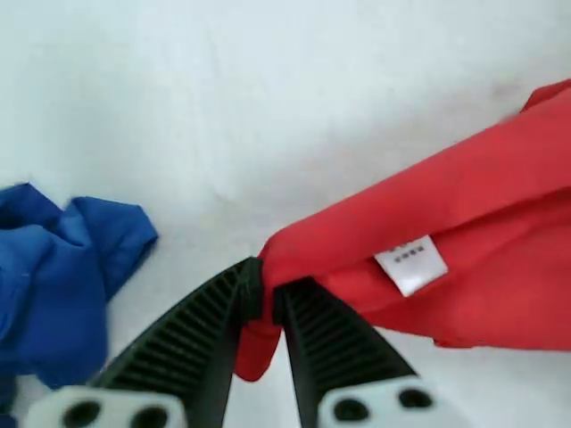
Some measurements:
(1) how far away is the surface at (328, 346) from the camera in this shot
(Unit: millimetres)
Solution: 93 millimetres, roughly.
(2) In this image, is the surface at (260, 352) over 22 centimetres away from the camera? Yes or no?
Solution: No
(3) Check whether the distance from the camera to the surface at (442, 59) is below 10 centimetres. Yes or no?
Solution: No
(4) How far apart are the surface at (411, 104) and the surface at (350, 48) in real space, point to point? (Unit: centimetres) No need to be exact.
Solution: roughly 4 centimetres
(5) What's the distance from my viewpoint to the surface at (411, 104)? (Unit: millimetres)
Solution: Roughly 167 millimetres.
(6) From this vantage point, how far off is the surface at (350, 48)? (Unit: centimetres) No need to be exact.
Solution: 17 centimetres, roughly.
